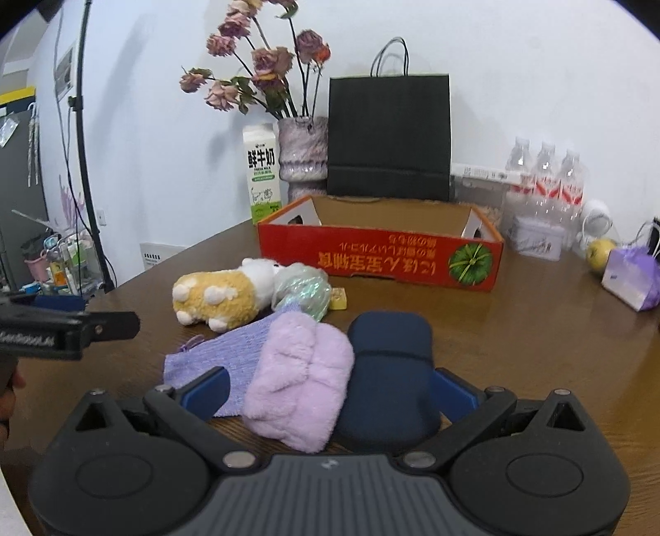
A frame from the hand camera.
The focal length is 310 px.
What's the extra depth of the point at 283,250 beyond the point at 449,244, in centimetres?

6.6

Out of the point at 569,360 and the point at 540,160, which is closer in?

point at 569,360

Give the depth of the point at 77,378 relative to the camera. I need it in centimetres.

23.1

